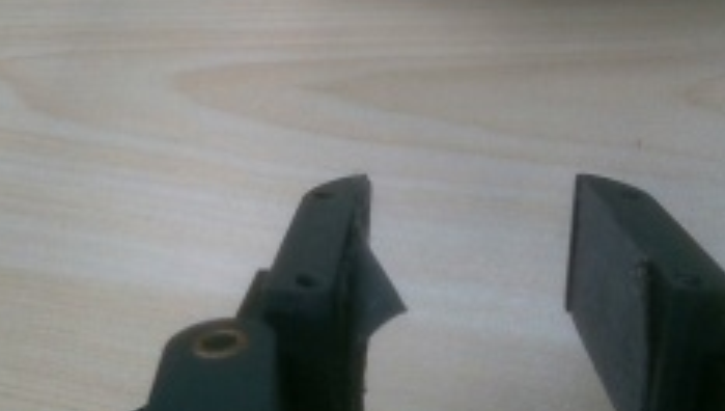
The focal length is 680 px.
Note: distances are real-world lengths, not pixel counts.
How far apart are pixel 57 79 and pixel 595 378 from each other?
7.52 inches

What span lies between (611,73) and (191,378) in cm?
13.3

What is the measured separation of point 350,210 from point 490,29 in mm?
103

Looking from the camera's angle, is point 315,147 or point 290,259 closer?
point 290,259

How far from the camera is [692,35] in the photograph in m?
0.16

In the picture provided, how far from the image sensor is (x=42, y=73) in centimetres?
23.3

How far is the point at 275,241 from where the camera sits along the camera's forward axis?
0.18m

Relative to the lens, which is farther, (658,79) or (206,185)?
(206,185)

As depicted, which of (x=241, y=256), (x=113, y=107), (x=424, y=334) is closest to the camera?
(x=424, y=334)

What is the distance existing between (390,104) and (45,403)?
11.8cm

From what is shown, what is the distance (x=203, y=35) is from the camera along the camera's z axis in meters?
0.21

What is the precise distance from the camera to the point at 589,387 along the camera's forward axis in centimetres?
13.7

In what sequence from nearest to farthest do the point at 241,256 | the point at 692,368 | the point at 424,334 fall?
the point at 692,368 < the point at 424,334 < the point at 241,256

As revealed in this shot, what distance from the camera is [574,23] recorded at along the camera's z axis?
0.17 m

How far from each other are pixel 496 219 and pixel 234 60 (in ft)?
0.32

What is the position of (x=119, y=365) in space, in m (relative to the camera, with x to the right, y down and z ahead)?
(-0.061, 0.040, 0.177)

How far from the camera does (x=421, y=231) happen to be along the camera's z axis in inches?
6.41

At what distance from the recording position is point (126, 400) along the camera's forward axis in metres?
0.17

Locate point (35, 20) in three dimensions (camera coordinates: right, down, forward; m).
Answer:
(-0.116, -0.066, 0.246)

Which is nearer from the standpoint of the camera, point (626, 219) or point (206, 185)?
point (626, 219)

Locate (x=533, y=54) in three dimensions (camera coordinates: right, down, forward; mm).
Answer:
(45, -39, 172)

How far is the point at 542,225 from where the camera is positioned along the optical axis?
153 mm

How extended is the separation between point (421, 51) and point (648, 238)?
115 millimetres
